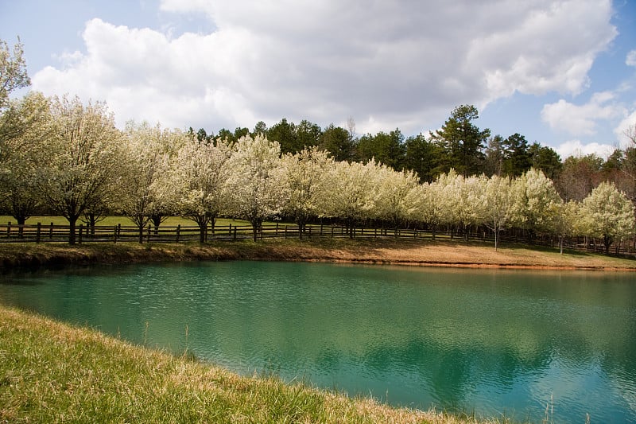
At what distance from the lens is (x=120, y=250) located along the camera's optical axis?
34281 millimetres

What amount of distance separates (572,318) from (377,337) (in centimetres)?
1459

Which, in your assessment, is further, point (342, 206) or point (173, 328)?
point (342, 206)

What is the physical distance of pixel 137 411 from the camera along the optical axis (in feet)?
19.5

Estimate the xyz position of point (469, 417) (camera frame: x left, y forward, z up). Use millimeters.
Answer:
(-3606, 9211, -4883)

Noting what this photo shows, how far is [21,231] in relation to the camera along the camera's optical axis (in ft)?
105

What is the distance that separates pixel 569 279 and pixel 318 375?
39329 mm

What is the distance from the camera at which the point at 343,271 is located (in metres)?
37.4

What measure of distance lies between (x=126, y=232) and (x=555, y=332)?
40.3m

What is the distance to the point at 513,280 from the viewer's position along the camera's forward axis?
38406 millimetres

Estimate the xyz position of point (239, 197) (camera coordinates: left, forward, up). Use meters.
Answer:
(8.98, 44.38, 1.64)

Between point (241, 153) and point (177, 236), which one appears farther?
point (241, 153)

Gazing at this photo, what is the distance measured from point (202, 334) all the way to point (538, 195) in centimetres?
6835

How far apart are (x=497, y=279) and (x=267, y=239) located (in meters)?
26.2

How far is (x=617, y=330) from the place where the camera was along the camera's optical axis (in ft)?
71.8

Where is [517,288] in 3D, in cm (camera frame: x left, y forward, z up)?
(-1728, 3356, -662)

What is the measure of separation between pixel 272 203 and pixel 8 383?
42.5m

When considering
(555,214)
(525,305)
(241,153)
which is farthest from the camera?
(555,214)

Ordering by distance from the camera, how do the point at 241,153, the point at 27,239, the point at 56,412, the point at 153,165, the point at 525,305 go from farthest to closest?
the point at 241,153 > the point at 153,165 > the point at 27,239 > the point at 525,305 > the point at 56,412

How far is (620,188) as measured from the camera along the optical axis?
79125 mm

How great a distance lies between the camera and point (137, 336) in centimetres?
1524

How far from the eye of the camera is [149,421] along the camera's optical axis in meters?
5.62

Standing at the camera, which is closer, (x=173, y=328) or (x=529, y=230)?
(x=173, y=328)
